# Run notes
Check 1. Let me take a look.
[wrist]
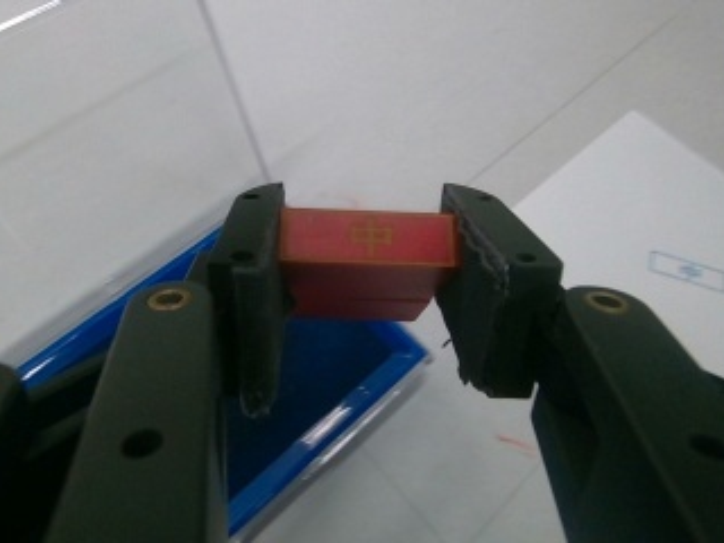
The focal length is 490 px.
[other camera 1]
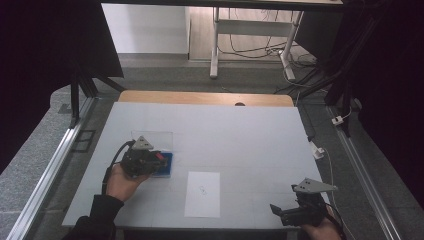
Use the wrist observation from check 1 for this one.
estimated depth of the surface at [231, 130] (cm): 21.5
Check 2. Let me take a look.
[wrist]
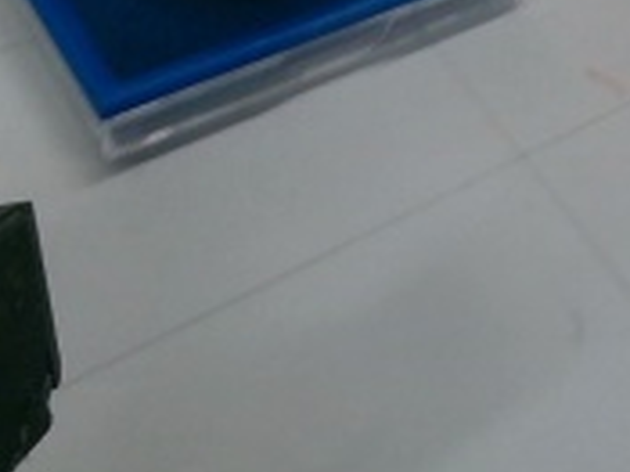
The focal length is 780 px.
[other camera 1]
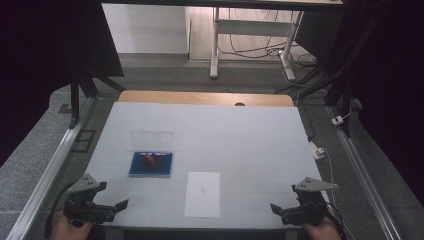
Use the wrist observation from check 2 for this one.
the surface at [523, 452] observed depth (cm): 17.3
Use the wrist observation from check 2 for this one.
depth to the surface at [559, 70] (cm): 23.2
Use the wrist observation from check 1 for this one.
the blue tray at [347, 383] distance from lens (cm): 15.8
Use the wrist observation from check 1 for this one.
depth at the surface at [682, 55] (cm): 26.1
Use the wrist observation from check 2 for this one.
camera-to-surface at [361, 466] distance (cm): 16.9
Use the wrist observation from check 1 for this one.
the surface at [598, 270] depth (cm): 20.2
